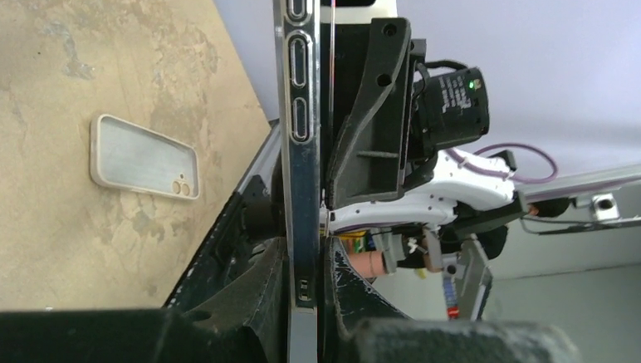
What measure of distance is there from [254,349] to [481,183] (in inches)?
17.15

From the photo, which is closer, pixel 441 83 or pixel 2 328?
pixel 2 328

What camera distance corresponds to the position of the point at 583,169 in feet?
2.41

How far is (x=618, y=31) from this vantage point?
0.58 meters

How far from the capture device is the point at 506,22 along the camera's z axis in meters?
0.60

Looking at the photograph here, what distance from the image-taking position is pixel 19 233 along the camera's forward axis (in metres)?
0.28

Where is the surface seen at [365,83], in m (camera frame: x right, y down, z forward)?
(0.024, -0.051, 0.185)

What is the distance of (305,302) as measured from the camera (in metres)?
0.12

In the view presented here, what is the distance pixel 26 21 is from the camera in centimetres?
32.0

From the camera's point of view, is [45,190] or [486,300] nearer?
[45,190]

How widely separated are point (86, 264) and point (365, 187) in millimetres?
286

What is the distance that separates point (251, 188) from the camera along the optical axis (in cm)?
62.5

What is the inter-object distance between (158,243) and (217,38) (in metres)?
0.39

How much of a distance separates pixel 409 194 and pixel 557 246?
3.13m

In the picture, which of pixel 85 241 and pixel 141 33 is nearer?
pixel 85 241

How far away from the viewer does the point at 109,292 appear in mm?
344

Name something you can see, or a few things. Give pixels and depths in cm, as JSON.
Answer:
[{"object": "metal-rimmed phone", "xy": [302, 147], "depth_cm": 10.3}]

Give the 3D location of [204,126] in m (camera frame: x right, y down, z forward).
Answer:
(-0.175, -0.083, 0.543)
